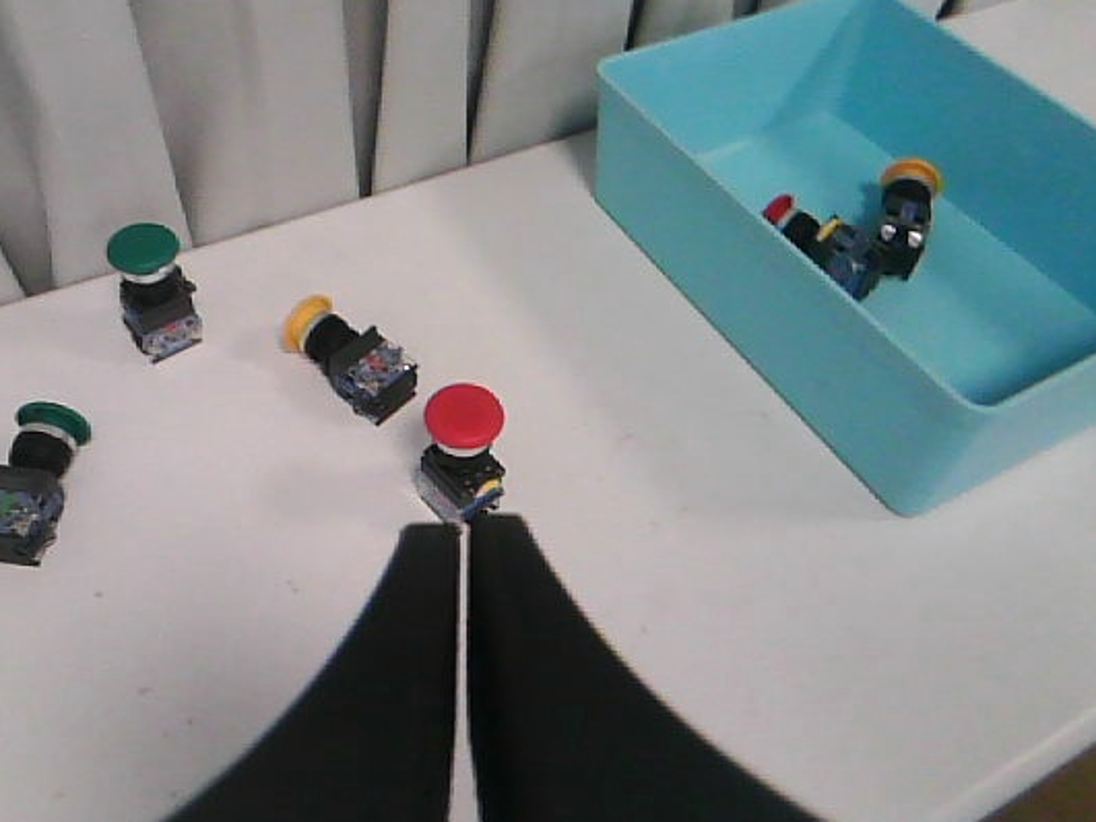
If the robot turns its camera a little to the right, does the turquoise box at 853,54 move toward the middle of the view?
yes
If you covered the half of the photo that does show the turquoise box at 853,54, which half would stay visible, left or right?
left
